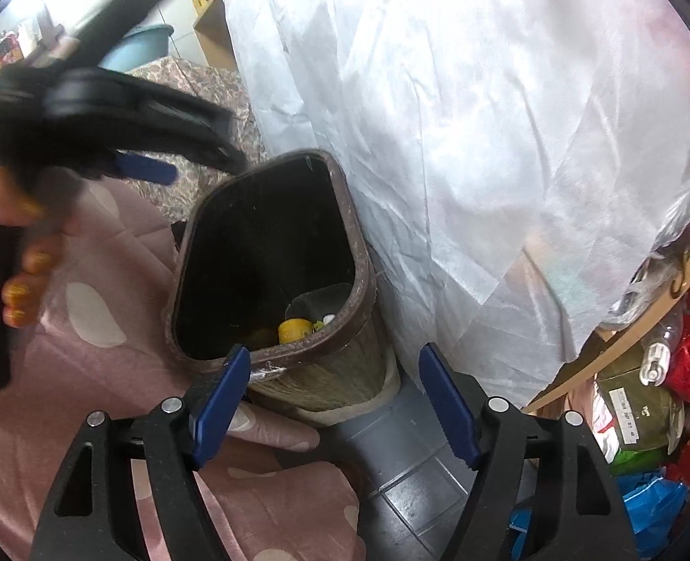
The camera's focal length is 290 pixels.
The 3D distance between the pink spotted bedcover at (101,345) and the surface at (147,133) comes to 16.7 centimeters.
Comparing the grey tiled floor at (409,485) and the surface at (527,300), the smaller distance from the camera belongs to the surface at (527,300).
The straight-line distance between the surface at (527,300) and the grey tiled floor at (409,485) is 57.6 centimeters.
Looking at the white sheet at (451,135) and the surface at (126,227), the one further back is the surface at (126,227).
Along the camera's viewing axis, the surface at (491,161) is 13.8 centimeters out.
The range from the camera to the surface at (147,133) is 9.3 centimeters.
